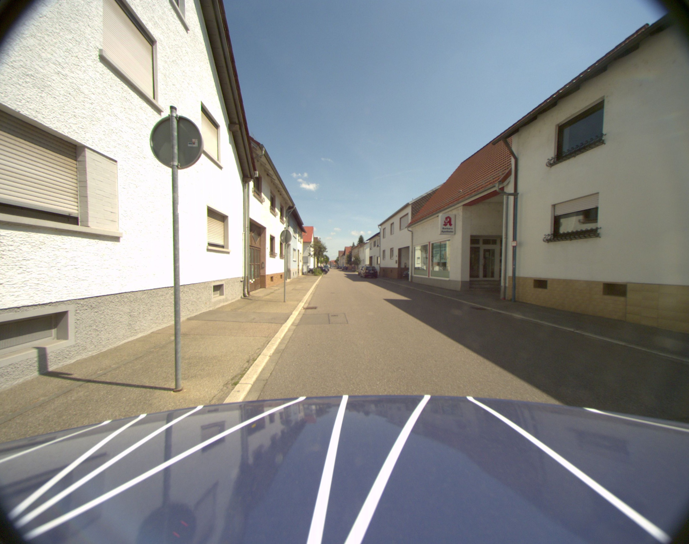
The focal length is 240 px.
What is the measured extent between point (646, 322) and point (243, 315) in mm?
10831

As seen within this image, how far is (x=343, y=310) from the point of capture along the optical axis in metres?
9.09

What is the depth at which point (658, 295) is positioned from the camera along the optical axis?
572cm

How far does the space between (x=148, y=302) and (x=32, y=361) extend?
1935 millimetres

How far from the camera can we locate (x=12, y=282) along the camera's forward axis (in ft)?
9.29

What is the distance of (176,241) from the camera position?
586 centimetres

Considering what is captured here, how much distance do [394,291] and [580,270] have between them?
30.2 ft

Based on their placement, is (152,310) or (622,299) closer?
(152,310)

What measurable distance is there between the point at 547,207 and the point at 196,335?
11660 millimetres

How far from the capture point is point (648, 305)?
19.3ft

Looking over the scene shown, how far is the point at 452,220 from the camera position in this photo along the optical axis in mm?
14735

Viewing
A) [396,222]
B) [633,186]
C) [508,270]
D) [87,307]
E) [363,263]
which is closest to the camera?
[87,307]

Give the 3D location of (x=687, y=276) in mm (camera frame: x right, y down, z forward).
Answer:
(7449, 39, 5271)

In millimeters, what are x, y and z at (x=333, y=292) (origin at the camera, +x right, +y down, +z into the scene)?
(-775, 1095, 15036)

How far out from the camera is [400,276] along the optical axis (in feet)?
88.1

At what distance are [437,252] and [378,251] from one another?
2111 cm

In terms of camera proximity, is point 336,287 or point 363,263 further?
point 363,263

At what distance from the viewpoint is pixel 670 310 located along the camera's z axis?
217 inches

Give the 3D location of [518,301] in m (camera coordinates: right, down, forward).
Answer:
(7.08, 1.09, 9.93)

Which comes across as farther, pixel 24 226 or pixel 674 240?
pixel 674 240

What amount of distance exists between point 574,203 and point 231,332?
35.5 ft

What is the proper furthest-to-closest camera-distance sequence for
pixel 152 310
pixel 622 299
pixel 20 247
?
1. pixel 622 299
2. pixel 152 310
3. pixel 20 247

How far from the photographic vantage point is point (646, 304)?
5937 mm
